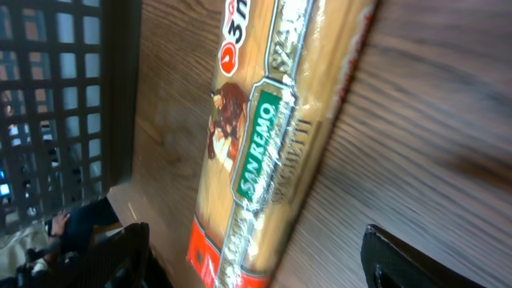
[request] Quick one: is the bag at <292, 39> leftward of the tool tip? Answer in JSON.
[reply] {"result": false}
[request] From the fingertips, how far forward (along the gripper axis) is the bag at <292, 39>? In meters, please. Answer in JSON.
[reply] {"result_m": 0.058}
